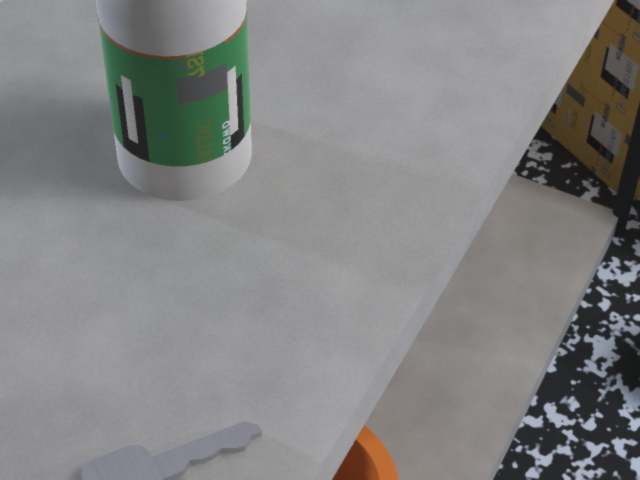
The surface at (506, 314) — depth in millimetres? Number only.
741
Estimate the camera's range to the surface at (87, 95). Measure in millimetres. Number only.
454
Determine the distance from the surface at (498, 203) to the surface at (430, 181). Measure in millimetres. Number only.
375
